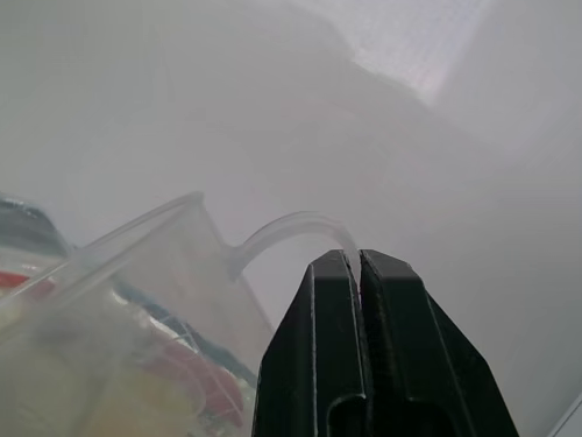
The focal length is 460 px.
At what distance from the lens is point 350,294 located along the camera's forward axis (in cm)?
7.5

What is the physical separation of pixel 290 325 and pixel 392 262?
2.4cm

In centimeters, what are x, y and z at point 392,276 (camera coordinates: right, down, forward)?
(1.7, 1.0, 7.8)

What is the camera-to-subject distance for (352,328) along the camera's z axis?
0.068 m

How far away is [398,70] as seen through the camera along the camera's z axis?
22.42 inches

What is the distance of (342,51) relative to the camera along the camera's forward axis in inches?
22.46

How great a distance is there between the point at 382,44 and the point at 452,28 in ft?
0.269

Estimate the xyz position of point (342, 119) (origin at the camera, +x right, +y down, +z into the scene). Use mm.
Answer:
(67, -126, 589)

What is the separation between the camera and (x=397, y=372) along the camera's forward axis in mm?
62

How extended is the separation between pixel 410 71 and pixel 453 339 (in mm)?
552

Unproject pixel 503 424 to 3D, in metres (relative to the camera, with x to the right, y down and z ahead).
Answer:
(0.028, 0.027, 0.060)

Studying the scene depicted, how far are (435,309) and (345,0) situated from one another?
554 millimetres

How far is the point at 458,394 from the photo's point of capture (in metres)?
0.061

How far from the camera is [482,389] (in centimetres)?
6.3

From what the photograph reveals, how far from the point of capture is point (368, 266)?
3.32 inches

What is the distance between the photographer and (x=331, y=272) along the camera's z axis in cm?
8.1

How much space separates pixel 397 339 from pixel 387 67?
0.554 metres

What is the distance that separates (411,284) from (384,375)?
0.057 ft
